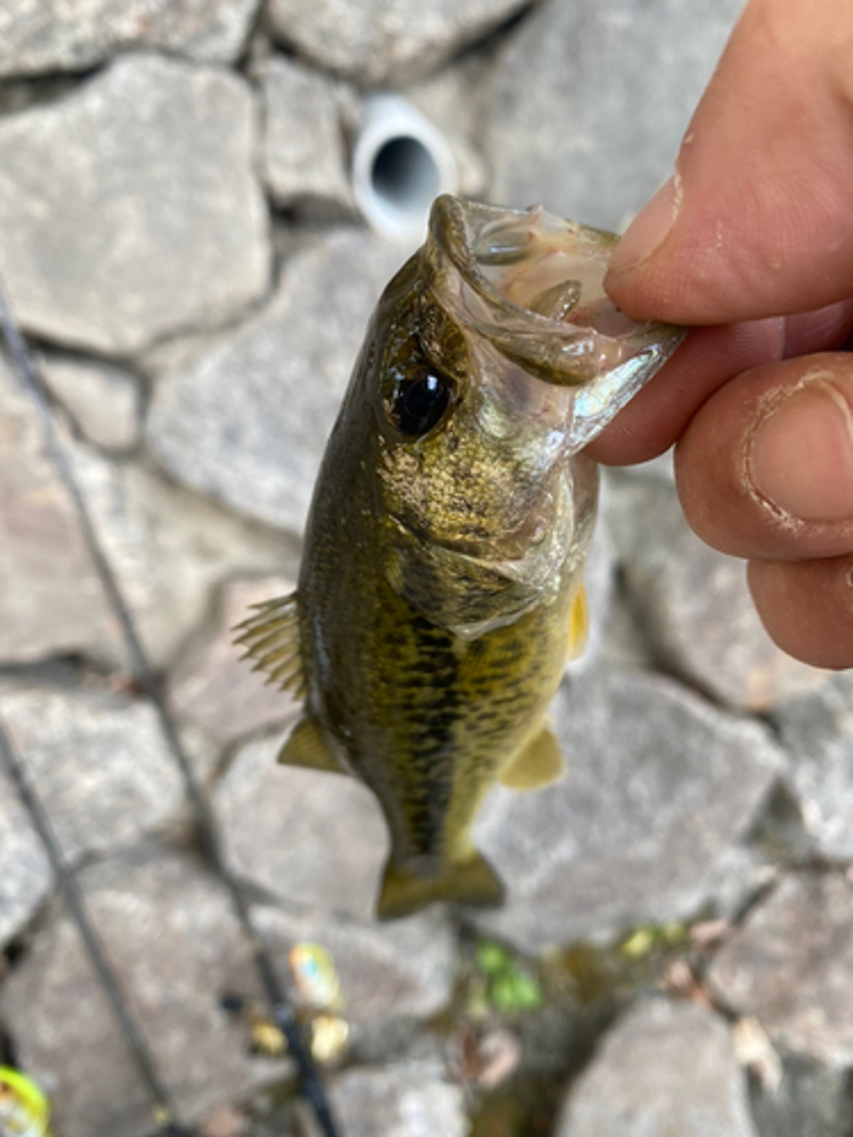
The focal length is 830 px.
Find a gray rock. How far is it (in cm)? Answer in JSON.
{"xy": [626, 812], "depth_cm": 57.4}
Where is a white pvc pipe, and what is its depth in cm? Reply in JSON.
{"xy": [399, 167], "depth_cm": 43.4}
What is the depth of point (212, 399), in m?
0.41
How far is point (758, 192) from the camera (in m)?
0.21
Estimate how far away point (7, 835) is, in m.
0.47
